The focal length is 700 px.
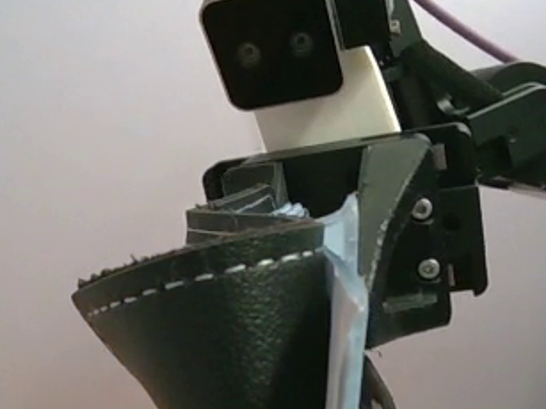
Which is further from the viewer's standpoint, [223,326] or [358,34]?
[358,34]

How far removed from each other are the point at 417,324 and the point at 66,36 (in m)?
0.608

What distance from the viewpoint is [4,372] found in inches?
30.95

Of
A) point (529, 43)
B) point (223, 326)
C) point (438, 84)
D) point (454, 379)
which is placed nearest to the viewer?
point (223, 326)

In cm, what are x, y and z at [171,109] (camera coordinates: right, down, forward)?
(-10.4, -9.6, 73.4)

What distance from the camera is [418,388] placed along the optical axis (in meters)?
0.735

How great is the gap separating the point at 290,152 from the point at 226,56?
0.043 m

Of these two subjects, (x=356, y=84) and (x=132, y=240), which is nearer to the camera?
(x=356, y=84)

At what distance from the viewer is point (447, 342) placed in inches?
28.64

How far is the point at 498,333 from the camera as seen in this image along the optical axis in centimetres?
72.1

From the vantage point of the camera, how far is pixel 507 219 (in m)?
0.708

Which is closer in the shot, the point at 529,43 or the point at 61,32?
the point at 529,43

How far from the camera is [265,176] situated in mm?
241

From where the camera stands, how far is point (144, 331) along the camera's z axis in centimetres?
7.5

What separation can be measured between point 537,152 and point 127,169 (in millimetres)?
502

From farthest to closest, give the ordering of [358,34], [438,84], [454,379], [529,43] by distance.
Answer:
[454,379] > [529,43] > [438,84] > [358,34]

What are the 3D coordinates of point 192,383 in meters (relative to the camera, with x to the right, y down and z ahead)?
(-0.009, 0.019, 0.073)

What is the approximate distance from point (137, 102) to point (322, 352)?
0.688 metres

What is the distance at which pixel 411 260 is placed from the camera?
0.235 metres

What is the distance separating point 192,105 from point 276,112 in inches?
19.18

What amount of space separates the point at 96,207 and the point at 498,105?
525 mm

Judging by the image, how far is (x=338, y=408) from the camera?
72mm

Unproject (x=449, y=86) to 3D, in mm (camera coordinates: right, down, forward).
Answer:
(81, -54, 326)
